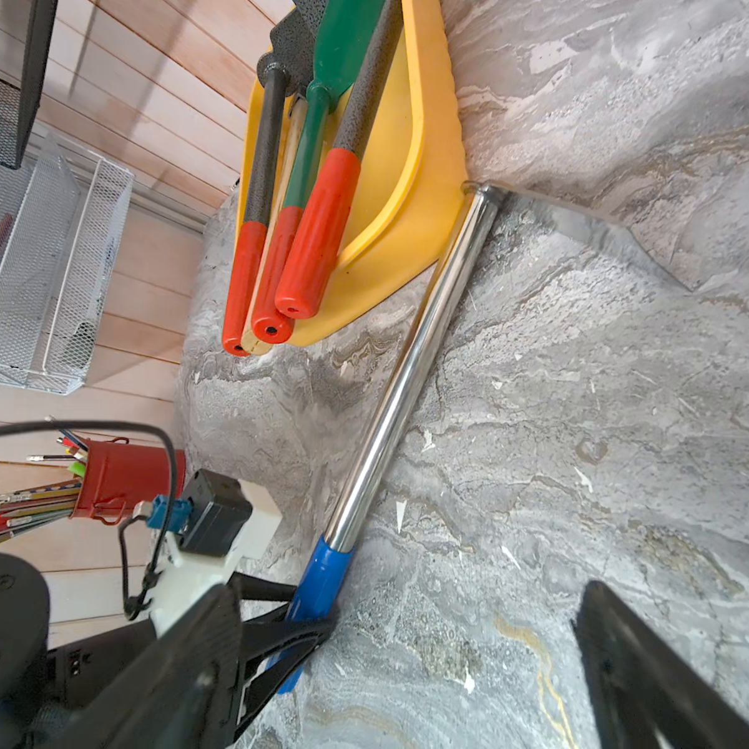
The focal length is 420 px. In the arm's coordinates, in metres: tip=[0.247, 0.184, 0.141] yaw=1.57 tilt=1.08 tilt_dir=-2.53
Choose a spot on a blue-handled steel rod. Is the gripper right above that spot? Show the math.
Blue-handled steel rod: pixel (323, 578)
Where the gripper would land: (635, 573)
Gap right in the image ≈ -0.199 m
Gap up in the image ≈ -0.015 m
Image right, in the arm's axes = (cos(yaw), sin(yaw)) = (cos(1.57), sin(1.57)) = (0.001, 1.000)
Image up, in the arm's axes = (-sin(yaw), cos(yaw)) = (-1.000, 0.001)
Move = gap right × image right + gap up × image up = -0.199 × (0.001, 1.000) + (-0.015) × (-1.000, 0.001) = (0.015, -0.199) m
New position = tip + move = (0.247, 0.184) + (0.015, -0.199) = (0.262, -0.015) m
Length of the move = √(0.015² + (-0.199)²) = 0.200 m
Lined up (within 0.02 m)? 0.200 ≥ 0.02, so no
